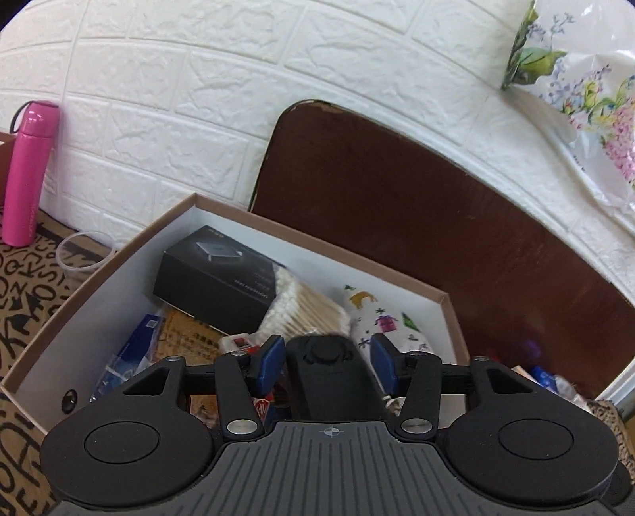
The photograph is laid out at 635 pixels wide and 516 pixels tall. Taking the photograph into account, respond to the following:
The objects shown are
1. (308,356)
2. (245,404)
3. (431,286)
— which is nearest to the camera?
(245,404)

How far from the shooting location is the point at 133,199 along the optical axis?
302 millimetres

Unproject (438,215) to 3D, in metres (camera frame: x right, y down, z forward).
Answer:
(0.110, -0.054, 0.280)

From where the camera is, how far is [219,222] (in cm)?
29.0

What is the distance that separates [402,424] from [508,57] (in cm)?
32.5

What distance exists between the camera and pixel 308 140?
25.2cm

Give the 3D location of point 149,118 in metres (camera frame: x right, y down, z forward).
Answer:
(-0.196, -0.164, 0.249)

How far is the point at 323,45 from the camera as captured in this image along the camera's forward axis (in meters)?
0.212

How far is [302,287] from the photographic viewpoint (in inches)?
9.71

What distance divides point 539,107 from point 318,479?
0.319 m

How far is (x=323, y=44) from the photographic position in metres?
0.212

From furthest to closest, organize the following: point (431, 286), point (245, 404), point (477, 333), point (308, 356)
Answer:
point (477, 333) → point (431, 286) → point (308, 356) → point (245, 404)

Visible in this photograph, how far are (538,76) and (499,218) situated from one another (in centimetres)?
15.7

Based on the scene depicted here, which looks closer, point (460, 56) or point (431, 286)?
point (460, 56)

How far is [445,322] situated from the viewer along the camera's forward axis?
0.294 meters

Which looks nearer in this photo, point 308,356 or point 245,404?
point 245,404

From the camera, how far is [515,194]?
0.278 m

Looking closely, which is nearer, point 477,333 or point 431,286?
point 431,286

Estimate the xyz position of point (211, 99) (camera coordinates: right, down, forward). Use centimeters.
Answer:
(-11.6, -16.8, 24.2)

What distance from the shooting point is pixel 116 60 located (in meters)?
0.203

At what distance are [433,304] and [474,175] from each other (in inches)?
5.76

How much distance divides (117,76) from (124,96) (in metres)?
0.030

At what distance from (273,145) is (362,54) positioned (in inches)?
4.77
